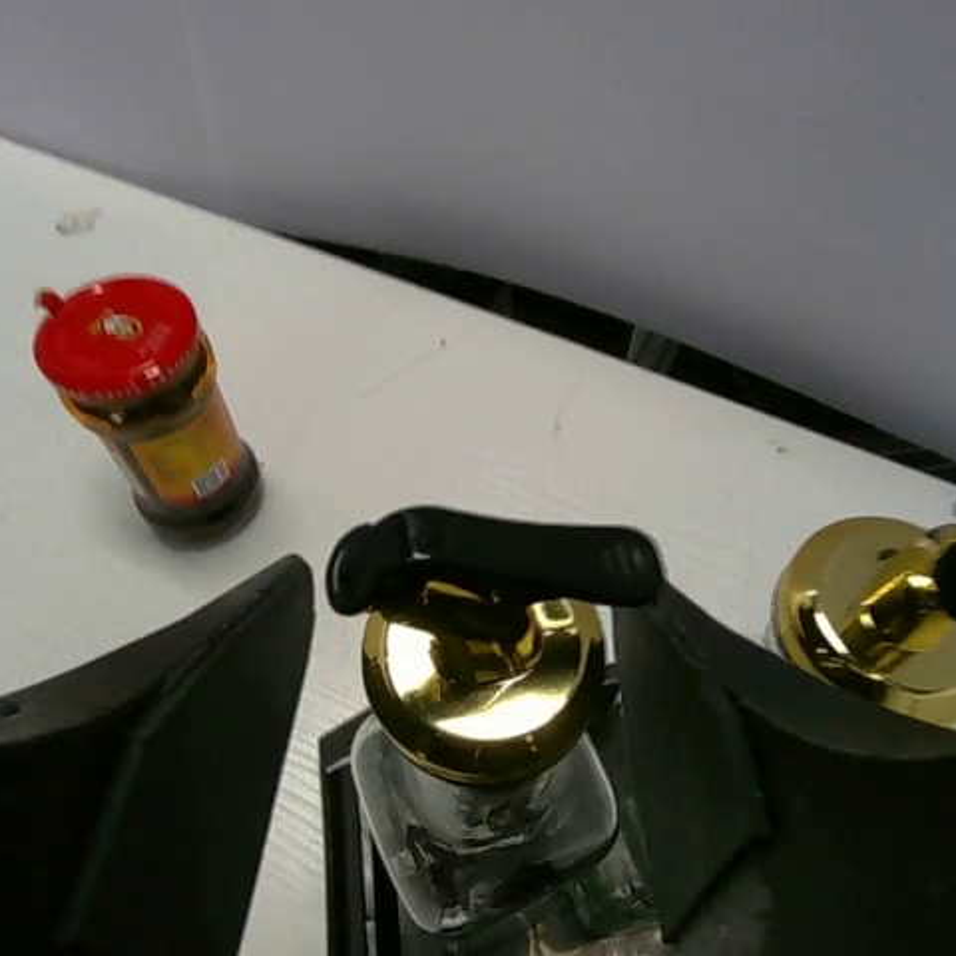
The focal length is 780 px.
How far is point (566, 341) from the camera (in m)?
0.533
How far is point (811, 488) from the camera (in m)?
0.449
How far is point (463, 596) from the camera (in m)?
0.090
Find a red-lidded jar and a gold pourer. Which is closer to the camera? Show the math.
Red-lidded jar: at (124, 349), depth ≈ 31.5 cm
Gold pourer: at (482, 648), depth ≈ 10.4 cm
Compare the depths: 10.4 < 31.5
Closer to the camera: gold pourer
